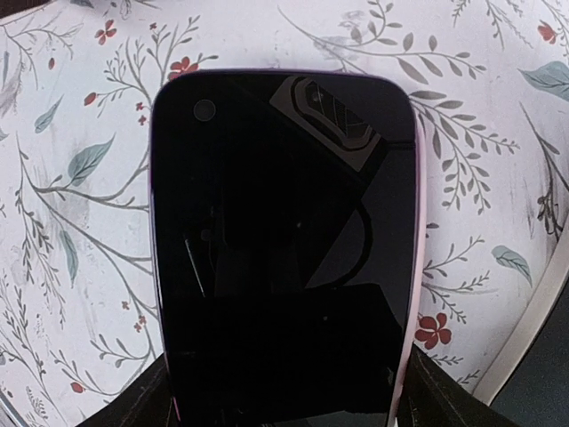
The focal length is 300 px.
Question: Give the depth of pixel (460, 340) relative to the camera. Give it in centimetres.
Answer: 9 centimetres from the camera.

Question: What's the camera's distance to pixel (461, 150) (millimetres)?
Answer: Around 91 millimetres.

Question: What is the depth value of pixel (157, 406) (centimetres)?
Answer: Looks like 6 centimetres.

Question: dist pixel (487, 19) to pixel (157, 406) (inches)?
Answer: My estimate is 7 inches.

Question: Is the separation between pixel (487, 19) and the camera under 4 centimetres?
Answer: no

